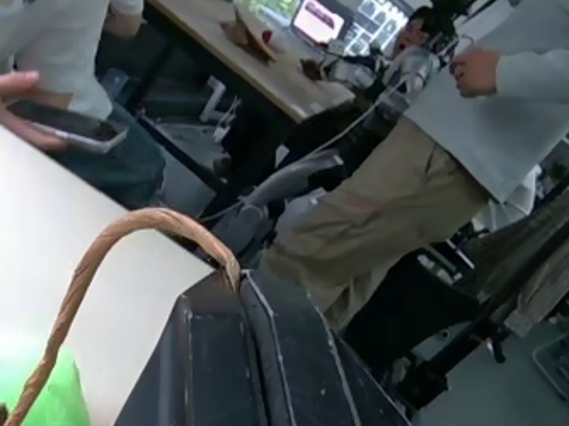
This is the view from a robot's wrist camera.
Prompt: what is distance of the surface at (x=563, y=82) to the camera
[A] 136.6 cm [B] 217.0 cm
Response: A

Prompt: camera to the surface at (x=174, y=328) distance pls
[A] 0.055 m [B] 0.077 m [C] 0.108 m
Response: B

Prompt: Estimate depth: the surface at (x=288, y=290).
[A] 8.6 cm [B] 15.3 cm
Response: A

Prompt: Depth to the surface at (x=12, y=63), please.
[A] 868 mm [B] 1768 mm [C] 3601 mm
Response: A

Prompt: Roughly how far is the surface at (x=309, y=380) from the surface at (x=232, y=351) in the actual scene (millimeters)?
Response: 9 mm.

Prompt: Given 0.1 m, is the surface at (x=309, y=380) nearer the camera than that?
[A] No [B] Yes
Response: B

